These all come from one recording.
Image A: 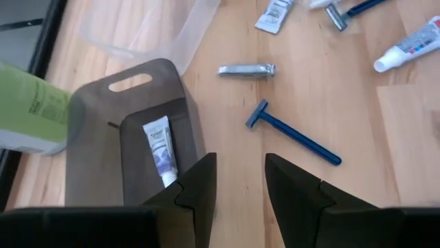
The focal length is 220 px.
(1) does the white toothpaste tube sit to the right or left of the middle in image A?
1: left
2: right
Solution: 2: right
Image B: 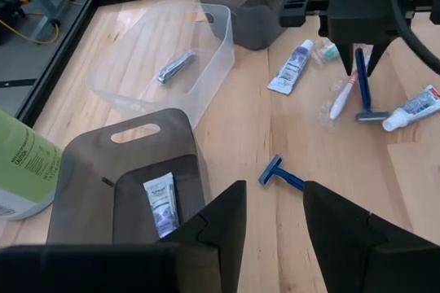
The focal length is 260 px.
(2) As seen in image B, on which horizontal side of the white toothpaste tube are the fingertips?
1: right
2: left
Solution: 2: left
